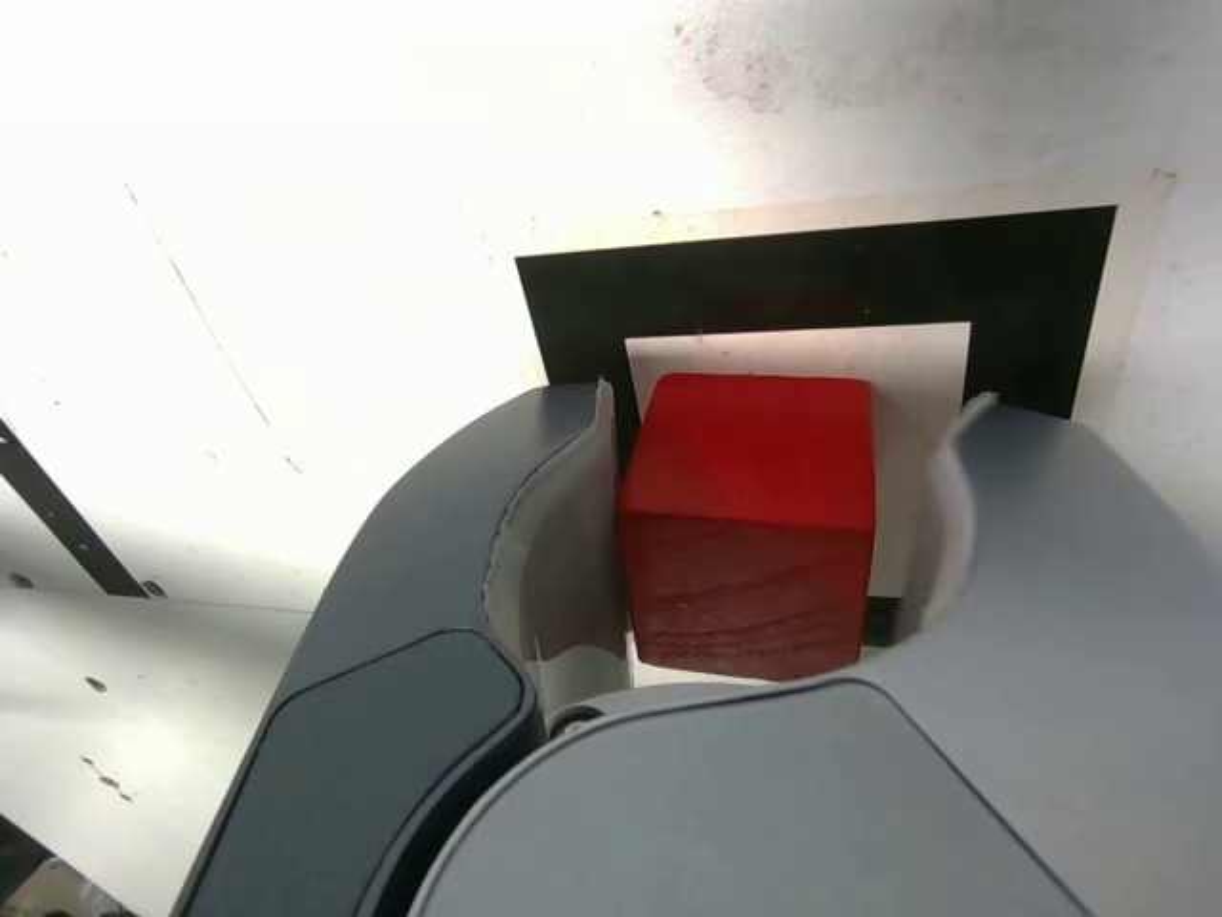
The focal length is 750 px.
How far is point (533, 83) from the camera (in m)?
0.118
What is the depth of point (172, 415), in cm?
19.2
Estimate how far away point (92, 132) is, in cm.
14.4
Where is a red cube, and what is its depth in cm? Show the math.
Location: (749, 482)
Edges: (618, 524), (872, 530)
Size in pixels = √((872 − 618)² + (530 − 524)²) = 254 px
Actual size ≈ 3.9 cm
Depth = focal length × actual size ÷ size in pixels = 750 × 3.9 ÷ 254 = 11.5 cm
